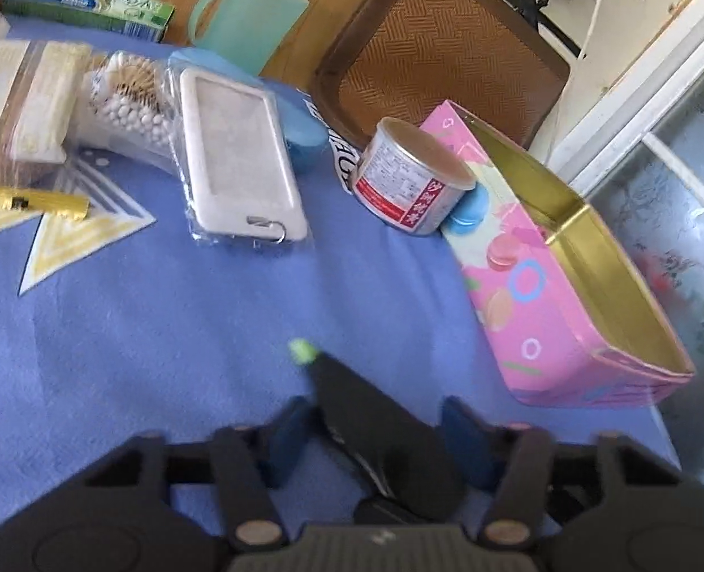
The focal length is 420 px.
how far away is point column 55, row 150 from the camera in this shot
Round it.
0.14 m

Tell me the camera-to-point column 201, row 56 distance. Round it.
0.27 m

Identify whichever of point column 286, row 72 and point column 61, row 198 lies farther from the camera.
Point column 286, row 72

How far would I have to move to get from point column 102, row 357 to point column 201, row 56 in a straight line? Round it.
0.24 m

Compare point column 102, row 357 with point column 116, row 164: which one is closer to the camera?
Point column 102, row 357

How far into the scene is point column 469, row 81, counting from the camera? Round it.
0.50 m

